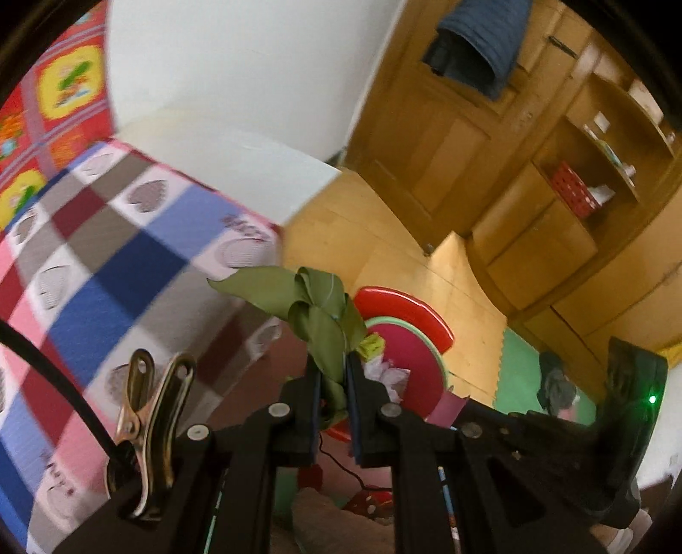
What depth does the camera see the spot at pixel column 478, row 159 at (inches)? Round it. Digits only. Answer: 39
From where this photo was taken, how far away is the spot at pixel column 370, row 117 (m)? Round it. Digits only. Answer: 1.37
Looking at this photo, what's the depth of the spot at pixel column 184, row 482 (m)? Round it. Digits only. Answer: 0.04
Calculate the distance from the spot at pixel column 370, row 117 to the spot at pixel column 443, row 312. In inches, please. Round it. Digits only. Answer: 47
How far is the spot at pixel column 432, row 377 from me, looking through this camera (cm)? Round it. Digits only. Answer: 56
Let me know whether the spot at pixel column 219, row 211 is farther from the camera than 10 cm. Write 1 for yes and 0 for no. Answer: 1
